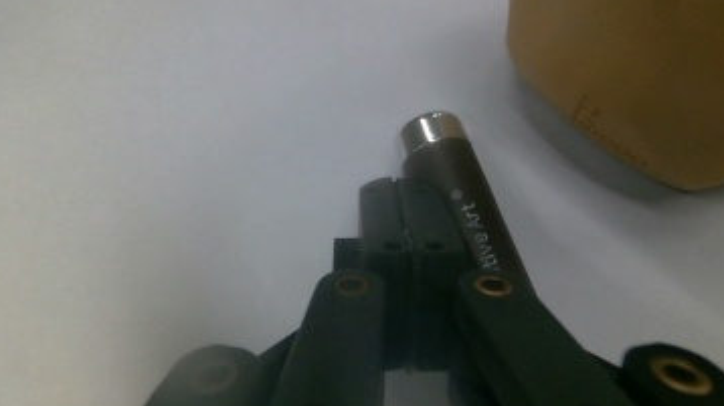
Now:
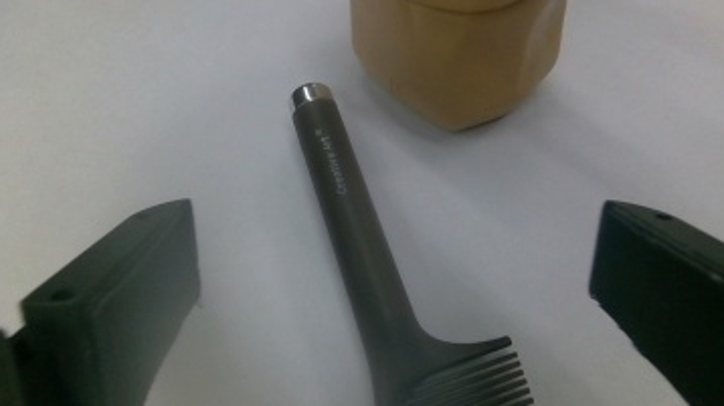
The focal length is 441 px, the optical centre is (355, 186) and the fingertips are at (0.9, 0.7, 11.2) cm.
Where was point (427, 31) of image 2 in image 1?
[708, 13]
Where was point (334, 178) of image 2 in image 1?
[486, 267]
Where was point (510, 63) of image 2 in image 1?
out of view
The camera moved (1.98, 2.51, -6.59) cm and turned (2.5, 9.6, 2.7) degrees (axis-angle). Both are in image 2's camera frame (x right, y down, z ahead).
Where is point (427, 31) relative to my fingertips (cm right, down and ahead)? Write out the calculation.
In image 1: (708, 13)
Lens distortion: small
Corrected for the turn = (708, 13) rotated by (-2.5, -9.6, -2.7) degrees = (589, 39)
Shift in x = 589 − 427 = 162 px
Pixels from centre = 589 − 355 = 234 px
Depth = (focal length × move right − pixels from centre × move ahead) / shift = (441 × 1.98 − 234 × (-6.59)) / 162 = (873.18 − (-1542.06)) / 162 = 2415.24 / 162 = 14.9 cm
Right of the camera = (x − centre x) × depth / focal length = (427 − 355) × 14.9 / 441 = 2.4 cm
Down from the camera = (y − centre y) × depth / focal length = (31 − 186) × 14.9 / 441 = -5.2 cm
From the fingertips = (right, down, depth) − fingertips = (2.4, -5.2, 14.9) − (0.9, 0.7, 11.2) = (1.5, -5.9, 3.7) cm
Would closing now pinch that exact spot? no
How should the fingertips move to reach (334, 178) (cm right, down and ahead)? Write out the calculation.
In image 1: (486, 267)
Lens distortion: small
Corrected for the turn = (486, 267) rotated by (-2.5, -9.6, -2.7) degrees = (413, 279)
Shift in y = 279 − 178 = 101 px
Pixels from centre = 279 − 186 = 93 px
Depth = (focal length × move down − pixels from centre × move ahead) / shift = (441 × 2.51 − 93 × (-6.59)) / 101 = (1106.91 − (-612.87)) / 101 = 1719.78 / 101 = 17.0 cm
Right of the camera = (x − centre x) × depth / focal length = (334 − 355) × 17.0 / 441 = -0.8 cm
Down from the camera = (y − centre y) × depth / focal length = (178 − 186) × 17.0 / 441 = -0.3 cm
From the fingertips = (right, down, depth) − fingertips = (-0.8, -0.3, 17.0) − (0.9, 0.7, 11.2) = (-1.7, -1.0, 5.8) cm
Would closing now pinch that exact spot? no
